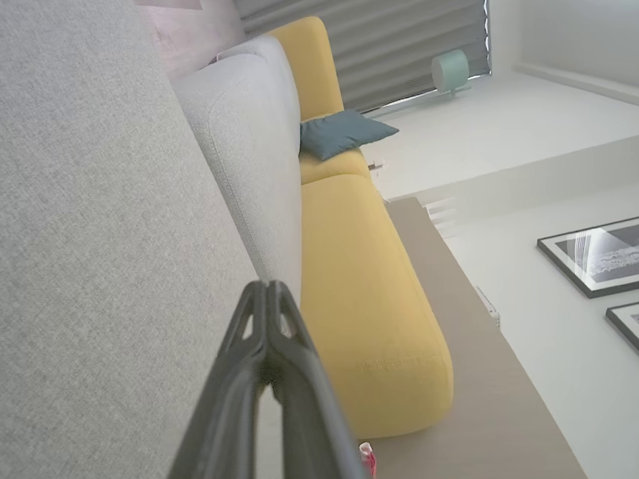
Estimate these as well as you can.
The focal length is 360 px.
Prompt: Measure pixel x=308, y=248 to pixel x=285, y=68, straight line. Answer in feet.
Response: 4.3

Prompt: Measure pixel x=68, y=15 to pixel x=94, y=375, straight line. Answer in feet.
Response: 0.8

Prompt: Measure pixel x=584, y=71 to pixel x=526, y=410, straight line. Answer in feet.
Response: 9.5

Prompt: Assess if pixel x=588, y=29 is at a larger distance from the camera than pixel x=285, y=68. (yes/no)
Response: Yes.

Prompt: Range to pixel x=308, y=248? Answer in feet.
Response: 4.1

